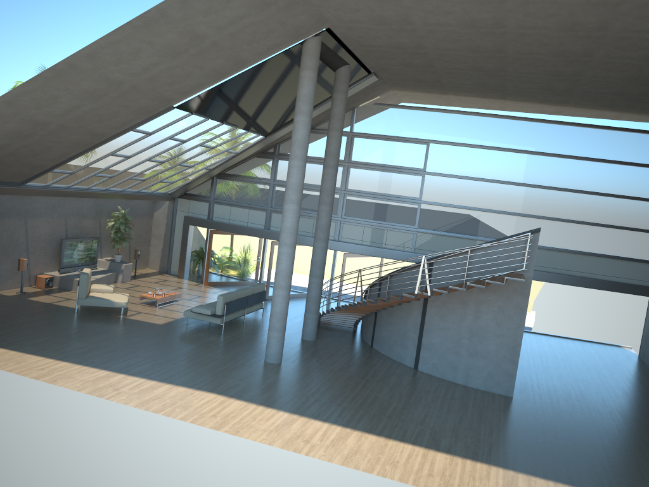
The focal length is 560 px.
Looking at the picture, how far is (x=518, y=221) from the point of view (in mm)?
16918

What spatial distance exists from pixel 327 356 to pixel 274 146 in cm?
831

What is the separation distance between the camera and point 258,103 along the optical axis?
14184 millimetres

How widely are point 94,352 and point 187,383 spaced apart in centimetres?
243

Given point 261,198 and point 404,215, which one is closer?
point 404,215

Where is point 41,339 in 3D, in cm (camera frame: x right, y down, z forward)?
(-591, 201, 1174)

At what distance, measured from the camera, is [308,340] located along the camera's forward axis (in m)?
14.3

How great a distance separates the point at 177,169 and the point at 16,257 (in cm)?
513

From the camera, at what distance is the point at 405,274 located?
526 inches

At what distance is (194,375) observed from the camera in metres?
10.8

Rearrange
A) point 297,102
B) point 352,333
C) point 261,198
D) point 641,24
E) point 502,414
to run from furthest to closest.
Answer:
point 261,198, point 352,333, point 297,102, point 502,414, point 641,24

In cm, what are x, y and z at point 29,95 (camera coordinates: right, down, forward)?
(-518, -260, 986)

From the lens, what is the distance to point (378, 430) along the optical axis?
30.6 ft

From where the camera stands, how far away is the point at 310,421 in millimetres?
9368

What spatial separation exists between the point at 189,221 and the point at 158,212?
6.07ft

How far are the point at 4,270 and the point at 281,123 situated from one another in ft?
28.5

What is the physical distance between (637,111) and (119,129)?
1375 centimetres

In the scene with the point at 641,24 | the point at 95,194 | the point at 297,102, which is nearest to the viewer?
the point at 641,24

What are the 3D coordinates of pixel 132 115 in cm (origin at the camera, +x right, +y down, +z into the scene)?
(-419, -279, 1230)

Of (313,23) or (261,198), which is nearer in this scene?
(313,23)

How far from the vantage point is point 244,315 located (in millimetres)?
15231

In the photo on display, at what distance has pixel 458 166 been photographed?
17069mm

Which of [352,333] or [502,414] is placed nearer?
[502,414]
